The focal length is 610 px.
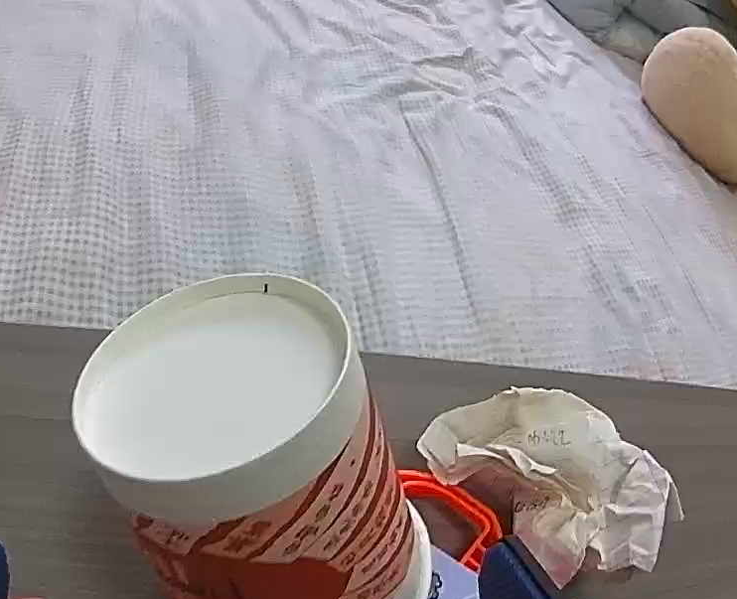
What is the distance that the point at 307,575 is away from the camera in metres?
0.104

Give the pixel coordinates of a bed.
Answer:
[145,103]

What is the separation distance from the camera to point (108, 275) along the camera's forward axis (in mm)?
325

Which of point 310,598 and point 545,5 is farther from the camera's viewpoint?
point 545,5

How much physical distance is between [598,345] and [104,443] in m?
0.405

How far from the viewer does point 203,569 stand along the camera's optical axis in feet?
0.324

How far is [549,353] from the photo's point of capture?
16.16 inches

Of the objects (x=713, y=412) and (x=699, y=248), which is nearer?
(x=713, y=412)

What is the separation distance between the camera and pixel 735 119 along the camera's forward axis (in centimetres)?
71.7

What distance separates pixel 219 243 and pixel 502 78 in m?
0.467

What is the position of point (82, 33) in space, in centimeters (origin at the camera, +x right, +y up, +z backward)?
(-25.0, 25.7, -48.4)

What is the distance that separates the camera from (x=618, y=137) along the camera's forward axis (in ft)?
2.341

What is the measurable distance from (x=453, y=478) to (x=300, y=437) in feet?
0.365

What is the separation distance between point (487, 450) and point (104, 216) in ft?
0.907

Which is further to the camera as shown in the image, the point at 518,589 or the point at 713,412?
the point at 713,412

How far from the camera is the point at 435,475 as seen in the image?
0.629 ft

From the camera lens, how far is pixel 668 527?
0.757 ft

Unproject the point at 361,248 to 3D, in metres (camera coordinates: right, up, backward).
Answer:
(-0.004, 0.034, -0.405)
